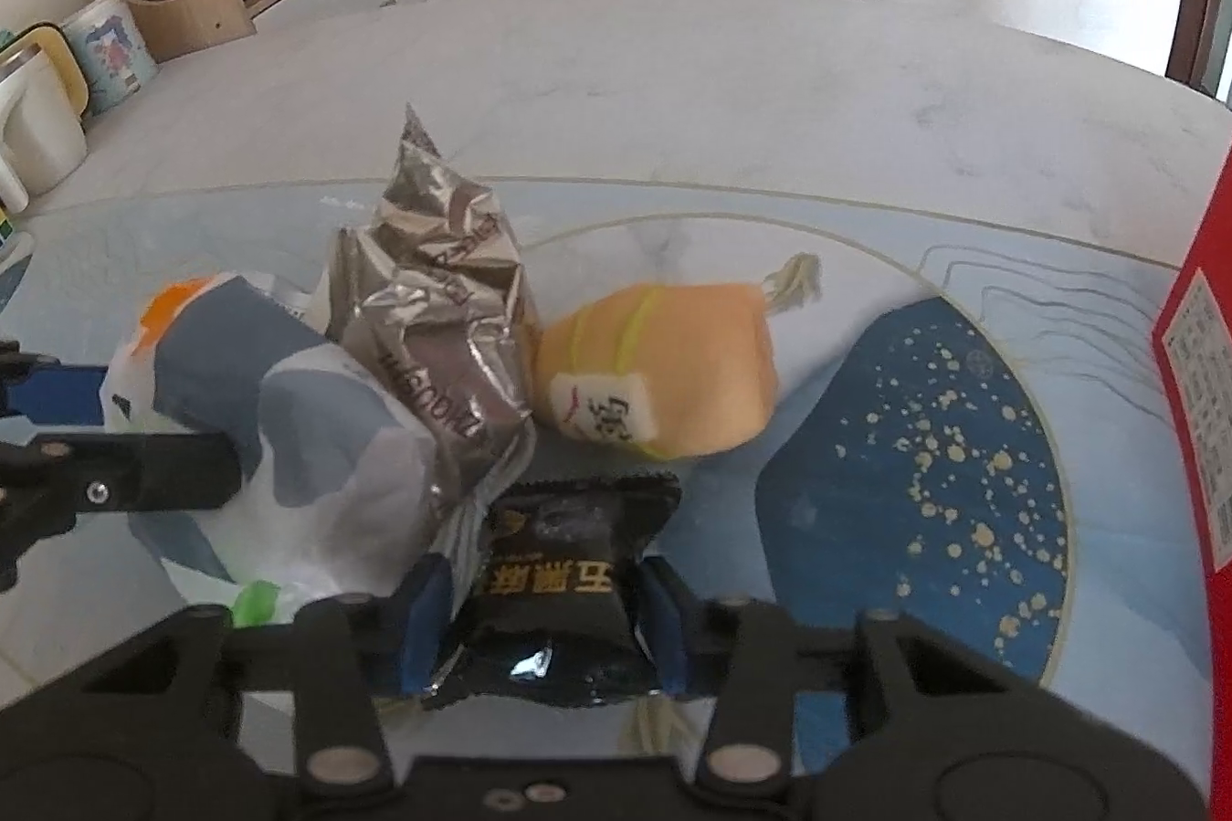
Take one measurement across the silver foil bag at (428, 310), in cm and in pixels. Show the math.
Actual size ≈ 4.1 cm
Opposite edges: (354, 356), (519, 256)
Size in pixels = √((519 - 354)² + (356 - 256)²) = 193 px
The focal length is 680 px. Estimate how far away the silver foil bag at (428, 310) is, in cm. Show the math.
Distance = focal length · actual size / size in pixels = 680 · 4.1 / 193 = 14.4 cm
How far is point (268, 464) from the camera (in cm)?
13.9
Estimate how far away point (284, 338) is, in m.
0.143
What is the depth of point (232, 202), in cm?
36.5
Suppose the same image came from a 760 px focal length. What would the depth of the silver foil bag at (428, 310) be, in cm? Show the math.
Distance = focal length · actual size / size in pixels = 760 · 4.1 / 193 = 16.1 cm
